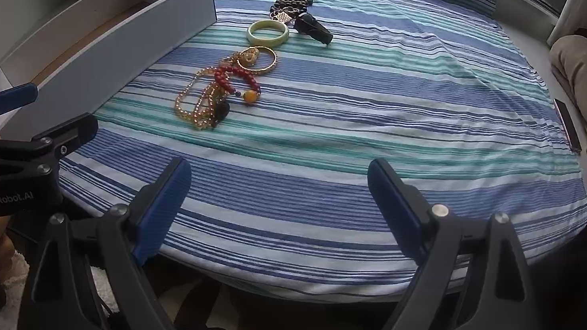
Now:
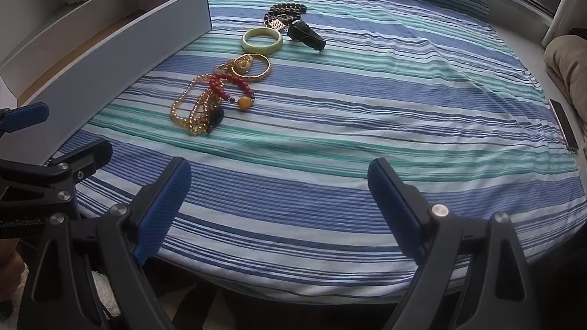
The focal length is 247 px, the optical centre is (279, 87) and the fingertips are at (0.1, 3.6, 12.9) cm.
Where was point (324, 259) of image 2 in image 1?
[331, 257]
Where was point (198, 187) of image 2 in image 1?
[204, 183]
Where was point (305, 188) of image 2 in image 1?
[311, 185]
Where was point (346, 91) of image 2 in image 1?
[353, 86]
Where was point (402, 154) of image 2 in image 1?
[409, 151]
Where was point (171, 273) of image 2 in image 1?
[176, 267]
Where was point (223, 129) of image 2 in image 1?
[229, 123]
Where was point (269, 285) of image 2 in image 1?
[275, 283]
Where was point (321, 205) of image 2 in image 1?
[329, 202]
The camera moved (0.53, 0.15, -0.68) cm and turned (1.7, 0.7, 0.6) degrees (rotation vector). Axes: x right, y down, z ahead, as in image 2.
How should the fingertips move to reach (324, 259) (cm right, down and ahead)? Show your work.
Same point in image 1: (331, 257)
Lens distortion: too large to triangulate
Depth by eye ≈ 19.9 cm
Right of the camera ≈ 4.5 cm
Down from the camera ≈ 17.1 cm
From the fingertips = (right, down, depth) − fingertips = (4.5, 17.1, 19.9) − (0.1, 3.6, 12.9) = (4.4, 13.5, 7.0) cm
If I closed now, would that point be between the fingertips? no
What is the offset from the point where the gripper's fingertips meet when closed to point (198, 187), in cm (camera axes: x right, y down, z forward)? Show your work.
Same point in image 1: (204, 183)
Lens distortion: too large to triangulate
Depth by eye ≈ 24.9 cm
Right of the camera ≈ -9.0 cm
Down from the camera ≈ 11.2 cm
From the fingertips = (right, down, depth) − fingertips = (-9.0, 11.2, 24.9) − (0.1, 3.6, 12.9) = (-9.1, 7.6, 12.0) cm
If I closed now, would that point be between the fingertips? no
